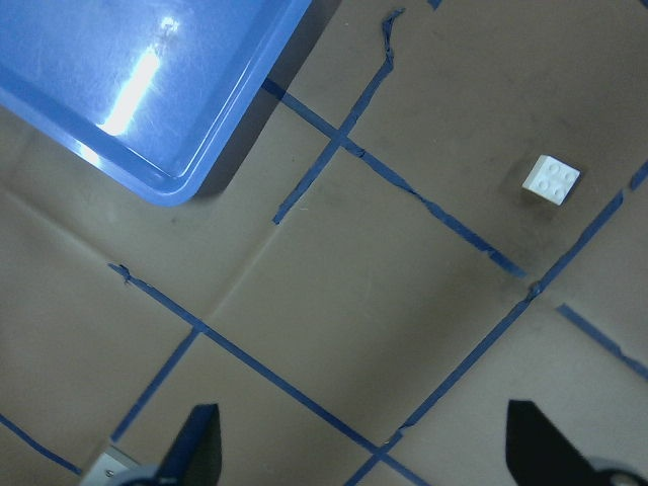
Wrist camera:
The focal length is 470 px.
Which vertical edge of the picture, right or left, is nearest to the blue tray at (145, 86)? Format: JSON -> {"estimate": "left"}
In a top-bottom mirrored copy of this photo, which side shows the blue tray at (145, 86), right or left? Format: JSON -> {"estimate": "left"}
